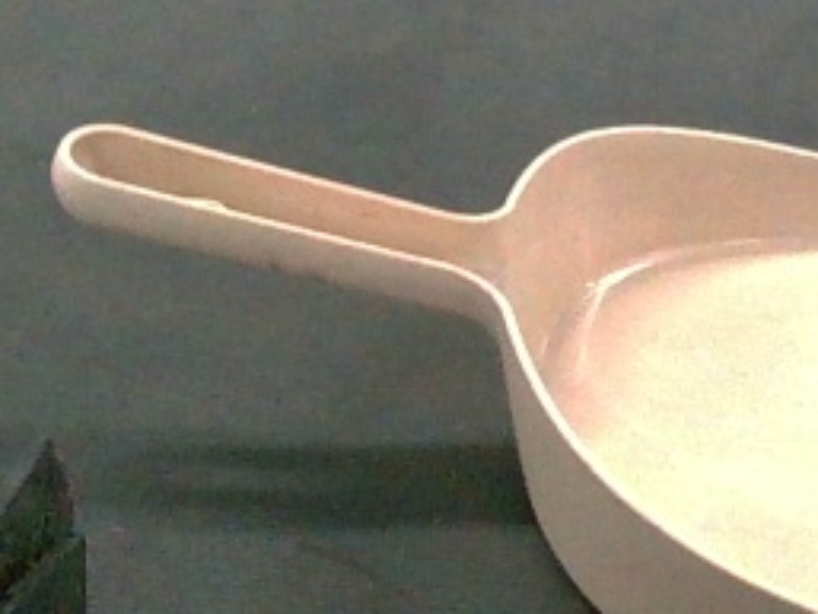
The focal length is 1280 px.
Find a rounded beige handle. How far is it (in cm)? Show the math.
Pixel: (135, 182)
Opposite edges: (56, 163), (476, 266)
Size in the image = sqrt((476 - 56)^2 + (266 - 163)^2) = 432 px
Real size: about 12.2 cm
Distance = focal length * real size / size in the image = 1280 * 12.2 / 432 = 36.1 cm
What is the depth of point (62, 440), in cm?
38.1
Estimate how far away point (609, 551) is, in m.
0.303
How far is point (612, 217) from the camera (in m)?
0.451
